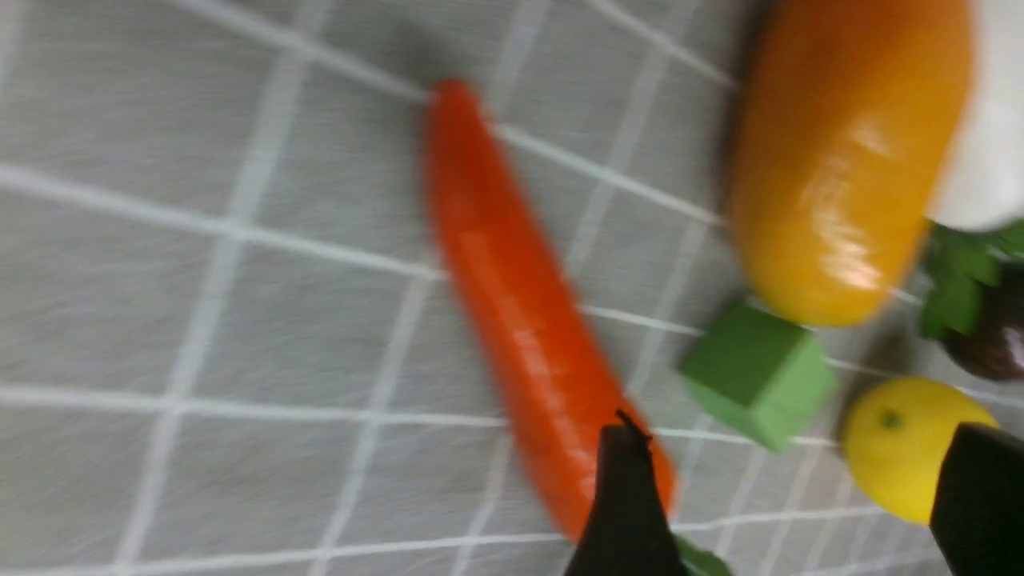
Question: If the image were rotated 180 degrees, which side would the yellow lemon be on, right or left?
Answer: left

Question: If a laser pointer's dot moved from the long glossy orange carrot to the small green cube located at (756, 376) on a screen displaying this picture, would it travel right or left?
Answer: right

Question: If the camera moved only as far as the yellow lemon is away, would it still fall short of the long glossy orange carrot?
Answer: no

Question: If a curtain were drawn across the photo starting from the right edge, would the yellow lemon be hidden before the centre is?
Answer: yes

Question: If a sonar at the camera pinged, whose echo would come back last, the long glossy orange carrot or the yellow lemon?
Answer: the yellow lemon

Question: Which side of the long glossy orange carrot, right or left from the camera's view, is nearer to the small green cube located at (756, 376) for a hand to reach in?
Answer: right

